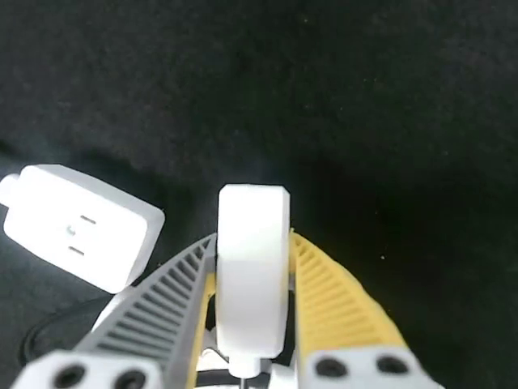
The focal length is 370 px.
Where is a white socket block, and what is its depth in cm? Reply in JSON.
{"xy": [254, 211], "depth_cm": 11.2}
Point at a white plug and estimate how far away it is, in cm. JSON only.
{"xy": [95, 231], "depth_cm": 12.7}
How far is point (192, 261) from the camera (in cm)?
11.3
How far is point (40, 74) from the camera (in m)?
0.146
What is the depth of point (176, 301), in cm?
9.6
